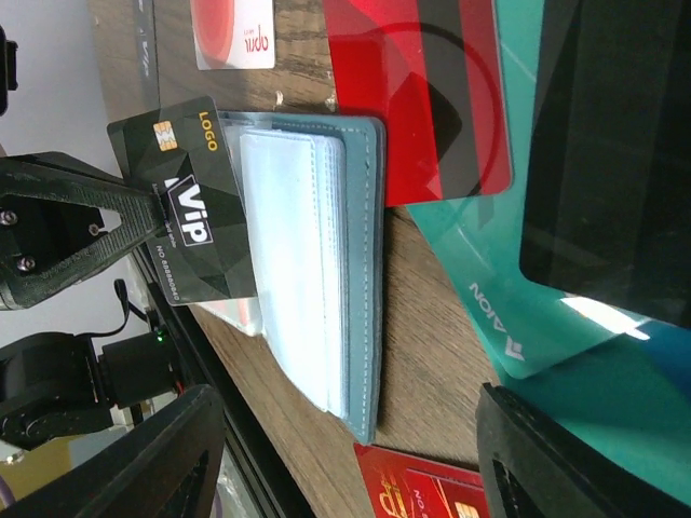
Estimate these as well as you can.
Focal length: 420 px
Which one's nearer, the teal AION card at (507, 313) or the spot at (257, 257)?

The teal AION card at (507, 313).

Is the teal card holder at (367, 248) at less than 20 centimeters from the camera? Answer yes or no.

Yes.

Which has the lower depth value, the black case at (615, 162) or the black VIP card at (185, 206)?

The black case.

